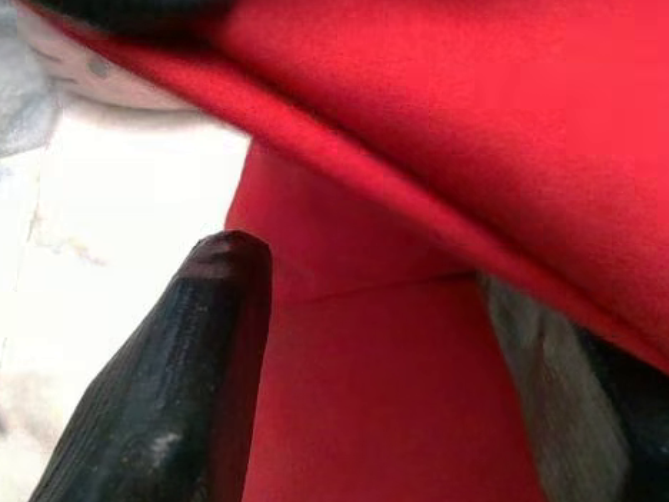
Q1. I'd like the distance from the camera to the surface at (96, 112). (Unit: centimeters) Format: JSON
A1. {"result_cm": 91.0}

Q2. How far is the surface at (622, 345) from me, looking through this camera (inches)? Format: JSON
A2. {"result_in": 2.4}

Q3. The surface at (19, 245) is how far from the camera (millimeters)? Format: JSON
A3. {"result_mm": 819}

